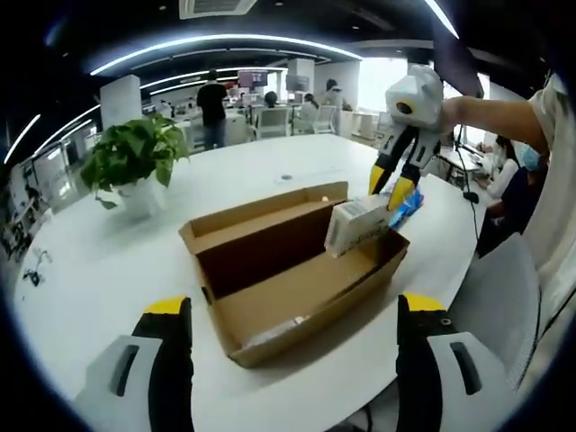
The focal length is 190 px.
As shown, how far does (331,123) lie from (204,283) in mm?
3483

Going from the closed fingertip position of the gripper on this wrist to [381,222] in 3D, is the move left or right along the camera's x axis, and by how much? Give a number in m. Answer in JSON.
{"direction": "right", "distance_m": 0.121}

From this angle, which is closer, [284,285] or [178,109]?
[284,285]

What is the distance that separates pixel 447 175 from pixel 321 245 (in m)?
2.080

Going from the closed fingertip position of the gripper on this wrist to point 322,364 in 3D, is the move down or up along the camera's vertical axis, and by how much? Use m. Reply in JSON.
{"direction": "down", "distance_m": 0.147}

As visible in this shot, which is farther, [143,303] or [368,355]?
[143,303]

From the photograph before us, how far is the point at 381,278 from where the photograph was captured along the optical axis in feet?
0.833

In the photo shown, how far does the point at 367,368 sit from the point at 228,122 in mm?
3179

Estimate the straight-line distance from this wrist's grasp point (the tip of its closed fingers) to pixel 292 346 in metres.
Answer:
0.149

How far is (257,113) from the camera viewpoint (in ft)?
7.595

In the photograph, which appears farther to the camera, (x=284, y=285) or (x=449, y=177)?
(x=449, y=177)

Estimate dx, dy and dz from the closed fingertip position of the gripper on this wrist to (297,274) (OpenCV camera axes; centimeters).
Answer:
(0.7, 5.4, 19.5)

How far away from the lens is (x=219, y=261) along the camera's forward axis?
0.855 ft

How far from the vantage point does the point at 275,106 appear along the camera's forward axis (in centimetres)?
237.9

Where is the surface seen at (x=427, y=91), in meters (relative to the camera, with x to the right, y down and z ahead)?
(0.160, -0.149, 0.150)

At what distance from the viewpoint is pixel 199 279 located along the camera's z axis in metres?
0.202

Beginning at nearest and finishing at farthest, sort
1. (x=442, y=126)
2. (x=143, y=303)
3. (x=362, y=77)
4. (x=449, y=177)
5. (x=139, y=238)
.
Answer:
1. (x=442, y=126)
2. (x=143, y=303)
3. (x=139, y=238)
4. (x=449, y=177)
5. (x=362, y=77)

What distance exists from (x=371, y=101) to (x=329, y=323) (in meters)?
5.782

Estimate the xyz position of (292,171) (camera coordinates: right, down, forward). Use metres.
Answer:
(-0.007, -0.161, 0.697)

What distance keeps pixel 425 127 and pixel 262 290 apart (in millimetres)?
345

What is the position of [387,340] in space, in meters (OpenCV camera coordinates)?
(0.137, 0.186, 0.211)

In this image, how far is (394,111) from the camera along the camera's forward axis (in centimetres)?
19.9

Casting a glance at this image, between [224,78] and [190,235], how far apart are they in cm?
663.4

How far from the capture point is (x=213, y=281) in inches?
10.47

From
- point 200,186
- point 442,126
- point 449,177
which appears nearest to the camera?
point 442,126

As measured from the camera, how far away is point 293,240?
32.7 centimetres

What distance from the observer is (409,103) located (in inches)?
6.65
